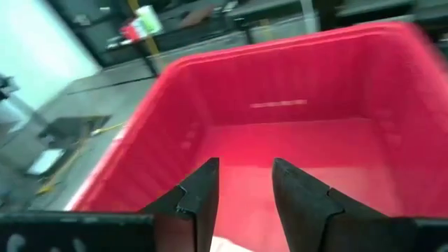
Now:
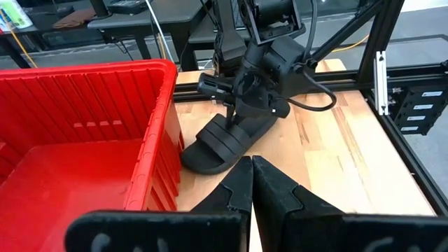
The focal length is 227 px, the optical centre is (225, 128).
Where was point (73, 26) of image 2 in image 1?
[195, 24]
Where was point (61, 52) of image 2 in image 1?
[173, 52]
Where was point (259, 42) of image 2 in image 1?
out of view
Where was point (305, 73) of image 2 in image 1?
moved
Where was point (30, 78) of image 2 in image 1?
[229, 58]
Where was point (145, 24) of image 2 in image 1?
[290, 3]
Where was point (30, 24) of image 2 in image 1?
[160, 28]
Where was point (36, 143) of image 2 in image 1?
[212, 124]
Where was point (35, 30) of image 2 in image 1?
[164, 33]
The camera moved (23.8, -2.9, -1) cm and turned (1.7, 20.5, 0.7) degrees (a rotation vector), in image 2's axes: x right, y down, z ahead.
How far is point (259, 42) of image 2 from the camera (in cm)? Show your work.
In image 1: out of view, so can't triangulate
Estimated depth ≈ 33.5 cm
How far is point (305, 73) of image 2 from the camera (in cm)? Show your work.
In image 1: it moved, so can't triangulate
Estimated depth ≈ 33.6 cm
